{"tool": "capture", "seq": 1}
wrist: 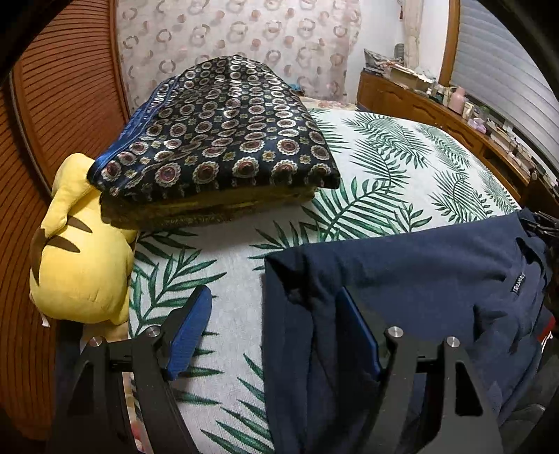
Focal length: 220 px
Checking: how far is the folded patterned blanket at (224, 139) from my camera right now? 13.5 cm
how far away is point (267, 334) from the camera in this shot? 10.3 cm
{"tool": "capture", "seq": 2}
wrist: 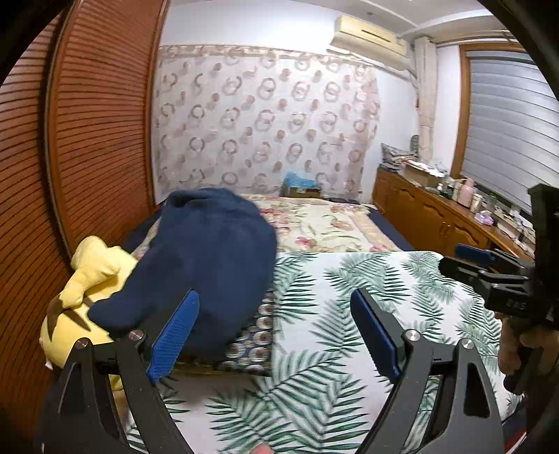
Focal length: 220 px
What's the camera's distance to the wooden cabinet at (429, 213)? 131.9 cm
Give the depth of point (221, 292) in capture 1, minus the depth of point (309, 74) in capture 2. -139.1 cm
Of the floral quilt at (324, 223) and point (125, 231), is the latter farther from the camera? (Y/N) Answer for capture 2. N
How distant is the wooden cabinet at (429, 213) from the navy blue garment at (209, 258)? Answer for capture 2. 166.2 cm
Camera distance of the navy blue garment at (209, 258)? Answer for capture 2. 23.6 cm
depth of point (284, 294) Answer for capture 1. 11.8 cm
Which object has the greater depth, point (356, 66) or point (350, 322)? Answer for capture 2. Point (356, 66)
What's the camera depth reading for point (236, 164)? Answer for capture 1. 11.2 cm
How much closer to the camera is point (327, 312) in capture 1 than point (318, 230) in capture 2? 91.5 cm
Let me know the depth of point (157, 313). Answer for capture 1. 10.8 cm
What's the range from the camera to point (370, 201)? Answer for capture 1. 17.6 cm
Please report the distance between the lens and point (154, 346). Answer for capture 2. 6.2 cm
